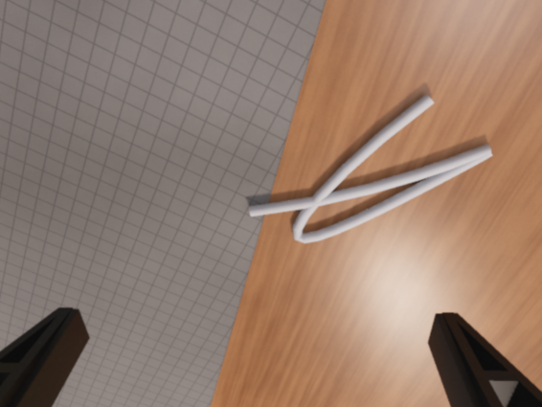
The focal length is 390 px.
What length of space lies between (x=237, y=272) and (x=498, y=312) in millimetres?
172

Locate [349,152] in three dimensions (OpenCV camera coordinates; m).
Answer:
(0.041, -0.027, 0.203)

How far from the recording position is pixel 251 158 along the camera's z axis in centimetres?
21.1

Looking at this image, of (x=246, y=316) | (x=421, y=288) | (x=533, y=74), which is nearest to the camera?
(x=533, y=74)

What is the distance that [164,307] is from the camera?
274 mm

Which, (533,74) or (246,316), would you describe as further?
(246,316)

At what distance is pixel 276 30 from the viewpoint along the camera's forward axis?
0.580 feet

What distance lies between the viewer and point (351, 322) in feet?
0.873

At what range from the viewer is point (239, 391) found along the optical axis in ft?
1.033

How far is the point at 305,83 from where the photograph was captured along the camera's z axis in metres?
0.187

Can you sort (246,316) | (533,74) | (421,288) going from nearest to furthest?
(533,74) < (421,288) < (246,316)

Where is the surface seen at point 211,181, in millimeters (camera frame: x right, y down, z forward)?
(-34, -12, 220)

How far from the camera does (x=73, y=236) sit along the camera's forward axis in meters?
0.248

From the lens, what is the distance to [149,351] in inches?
11.80

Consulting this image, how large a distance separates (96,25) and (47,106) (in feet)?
0.174

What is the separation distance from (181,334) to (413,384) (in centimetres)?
17.8

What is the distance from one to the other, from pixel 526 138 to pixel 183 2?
0.178 m

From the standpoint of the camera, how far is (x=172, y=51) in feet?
0.609

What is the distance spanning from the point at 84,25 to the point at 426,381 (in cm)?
31.7

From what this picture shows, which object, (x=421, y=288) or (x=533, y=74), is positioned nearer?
(x=533, y=74)

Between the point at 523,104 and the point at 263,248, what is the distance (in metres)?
0.157

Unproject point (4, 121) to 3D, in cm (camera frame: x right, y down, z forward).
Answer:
(-14.3, -4.4, 21.2)
